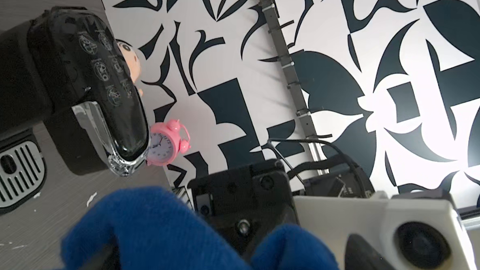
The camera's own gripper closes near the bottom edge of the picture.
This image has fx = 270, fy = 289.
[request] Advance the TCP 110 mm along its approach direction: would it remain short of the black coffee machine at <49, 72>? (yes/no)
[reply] yes
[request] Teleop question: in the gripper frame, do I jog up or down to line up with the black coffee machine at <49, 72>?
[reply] Go down.
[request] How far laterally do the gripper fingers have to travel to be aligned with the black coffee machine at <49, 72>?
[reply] 19.9 cm to the left, more or less.
